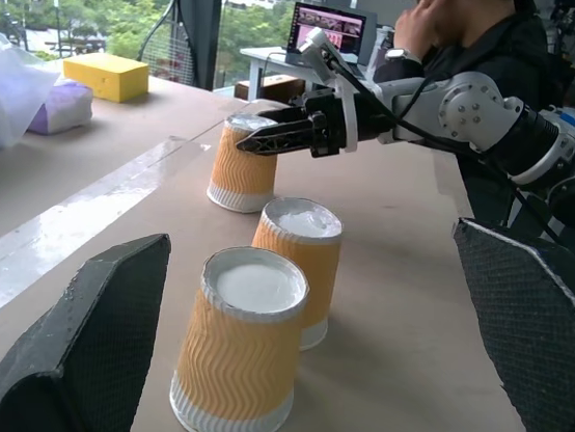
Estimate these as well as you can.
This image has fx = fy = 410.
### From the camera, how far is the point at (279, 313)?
0.182m

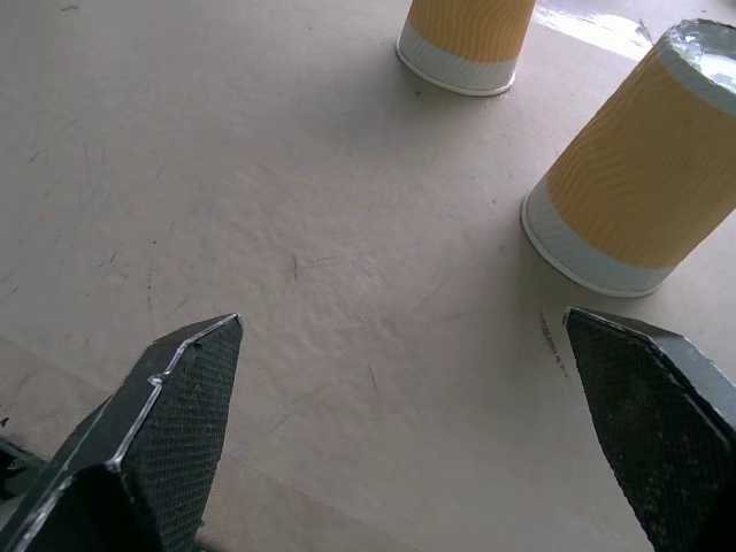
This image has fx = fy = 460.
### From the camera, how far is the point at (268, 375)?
0.138m

